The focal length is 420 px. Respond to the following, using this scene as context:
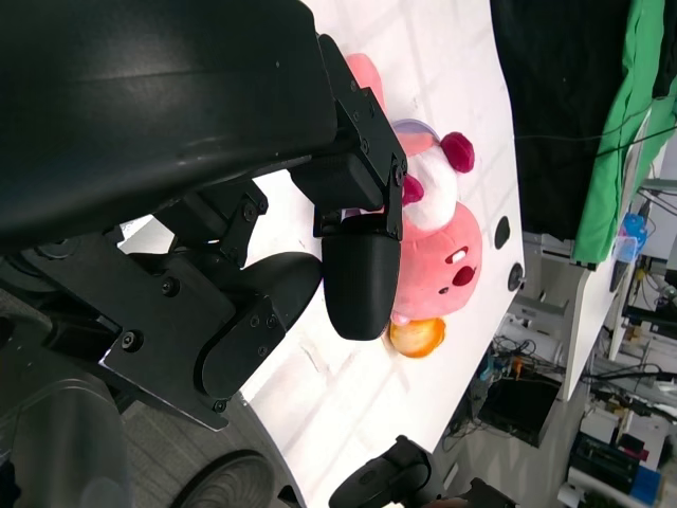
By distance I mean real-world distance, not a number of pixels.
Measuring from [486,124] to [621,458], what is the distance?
625.2 cm

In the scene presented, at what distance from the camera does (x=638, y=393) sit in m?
2.33

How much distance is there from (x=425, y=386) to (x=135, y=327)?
0.59 m

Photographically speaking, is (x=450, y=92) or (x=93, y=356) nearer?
(x=93, y=356)

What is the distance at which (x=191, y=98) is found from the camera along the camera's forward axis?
6.4 centimetres

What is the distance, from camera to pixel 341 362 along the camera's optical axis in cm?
44.1

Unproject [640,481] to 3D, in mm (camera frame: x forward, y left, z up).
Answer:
(5005, -3569, -2737)

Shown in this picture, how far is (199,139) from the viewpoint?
0.214 ft

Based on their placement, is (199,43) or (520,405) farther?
(520,405)

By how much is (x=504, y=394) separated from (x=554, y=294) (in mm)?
1390

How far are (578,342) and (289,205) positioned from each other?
1244 mm

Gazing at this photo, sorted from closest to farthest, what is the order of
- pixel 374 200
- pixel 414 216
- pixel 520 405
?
pixel 374 200, pixel 414 216, pixel 520 405

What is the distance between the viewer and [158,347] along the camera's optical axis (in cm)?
8.5

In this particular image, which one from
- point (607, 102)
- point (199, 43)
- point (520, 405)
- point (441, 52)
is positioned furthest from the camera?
point (520, 405)

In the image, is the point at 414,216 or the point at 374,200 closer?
the point at 374,200

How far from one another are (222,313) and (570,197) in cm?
101.9

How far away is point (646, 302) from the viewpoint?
2.80 m

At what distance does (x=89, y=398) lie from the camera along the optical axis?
38.4cm

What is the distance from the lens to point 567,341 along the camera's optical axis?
129.0 centimetres

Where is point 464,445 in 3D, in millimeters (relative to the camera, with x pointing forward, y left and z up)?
(2996, -867, -1373)

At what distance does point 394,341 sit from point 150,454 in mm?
899

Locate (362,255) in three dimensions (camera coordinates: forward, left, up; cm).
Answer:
(13.3, -0.6, 0.0)

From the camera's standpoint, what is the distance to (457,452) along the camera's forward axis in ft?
9.60
